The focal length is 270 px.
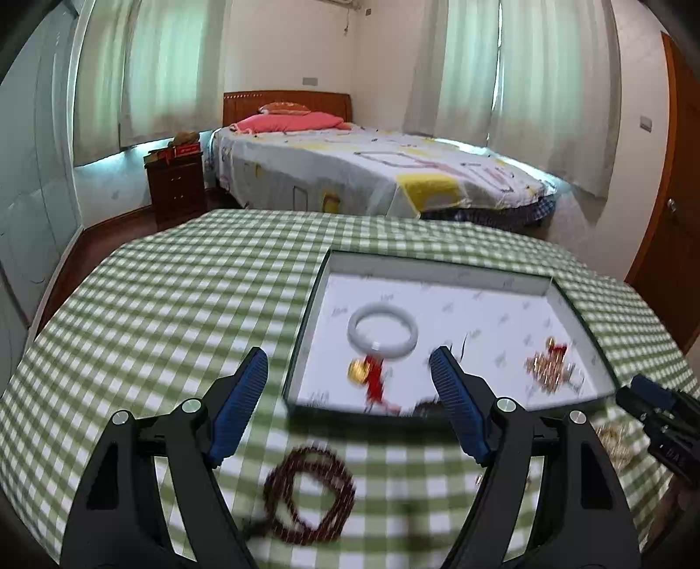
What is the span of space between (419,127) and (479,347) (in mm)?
2142

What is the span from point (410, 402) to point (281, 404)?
4.07 inches

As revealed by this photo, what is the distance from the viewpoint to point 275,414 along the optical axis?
0.604 ft

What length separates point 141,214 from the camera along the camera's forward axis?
1.769 metres

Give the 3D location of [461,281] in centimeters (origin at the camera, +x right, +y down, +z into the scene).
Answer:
(14.5, -0.1, 33.4)

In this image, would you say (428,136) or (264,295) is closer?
(264,295)

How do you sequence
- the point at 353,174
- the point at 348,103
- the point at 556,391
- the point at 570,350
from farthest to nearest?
the point at 348,103 → the point at 353,174 → the point at 570,350 → the point at 556,391

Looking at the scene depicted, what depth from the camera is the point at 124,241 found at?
4.648 ft

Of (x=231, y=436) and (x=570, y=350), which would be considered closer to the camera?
(x=231, y=436)

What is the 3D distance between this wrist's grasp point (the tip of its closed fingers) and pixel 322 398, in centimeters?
9.2

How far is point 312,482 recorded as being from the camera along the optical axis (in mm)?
142

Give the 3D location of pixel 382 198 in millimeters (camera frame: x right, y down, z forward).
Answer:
(71, -187, 580)

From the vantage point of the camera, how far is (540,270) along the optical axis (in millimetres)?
392

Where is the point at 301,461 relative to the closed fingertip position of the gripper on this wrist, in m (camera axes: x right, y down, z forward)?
(-0.033, 0.086, 0.019)

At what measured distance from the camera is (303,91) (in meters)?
2.118

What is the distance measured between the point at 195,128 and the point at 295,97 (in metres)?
0.988

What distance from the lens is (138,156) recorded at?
4.935 feet

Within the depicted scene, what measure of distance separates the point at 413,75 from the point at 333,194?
1.972m

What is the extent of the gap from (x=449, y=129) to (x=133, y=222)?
8.608 feet

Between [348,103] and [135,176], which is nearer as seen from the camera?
[135,176]

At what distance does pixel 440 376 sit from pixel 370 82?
114.63 inches

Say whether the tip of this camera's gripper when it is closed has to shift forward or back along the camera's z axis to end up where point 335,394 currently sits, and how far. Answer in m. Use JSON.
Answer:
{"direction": "forward", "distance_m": 0.073}

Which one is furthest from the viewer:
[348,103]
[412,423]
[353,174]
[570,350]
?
[348,103]

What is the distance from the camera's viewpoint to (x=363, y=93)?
230.7 cm

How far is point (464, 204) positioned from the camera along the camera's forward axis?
2.232 ft

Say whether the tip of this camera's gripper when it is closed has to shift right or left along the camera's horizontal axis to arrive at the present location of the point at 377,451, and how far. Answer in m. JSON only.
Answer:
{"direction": "right", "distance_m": 0.019}

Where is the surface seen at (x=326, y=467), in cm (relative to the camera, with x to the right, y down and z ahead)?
(-1.6, 12.4, 14.9)
